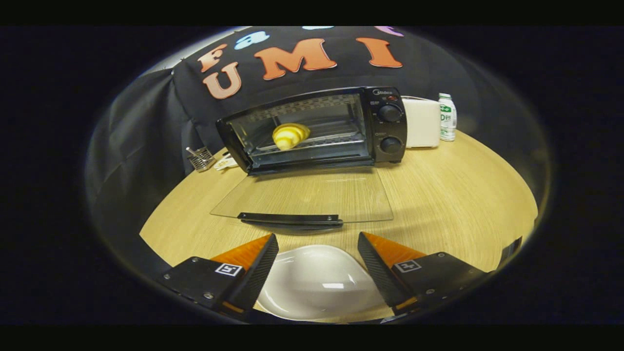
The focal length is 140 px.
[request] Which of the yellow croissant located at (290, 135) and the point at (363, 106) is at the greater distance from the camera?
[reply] the yellow croissant located at (290, 135)
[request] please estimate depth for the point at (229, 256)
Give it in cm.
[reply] 9.7 cm
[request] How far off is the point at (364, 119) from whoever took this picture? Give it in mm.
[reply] 198 mm
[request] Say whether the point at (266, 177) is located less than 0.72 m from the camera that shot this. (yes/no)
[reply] yes
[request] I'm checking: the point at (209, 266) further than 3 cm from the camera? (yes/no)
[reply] yes
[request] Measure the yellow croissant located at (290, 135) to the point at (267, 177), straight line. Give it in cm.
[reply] 12.6 cm
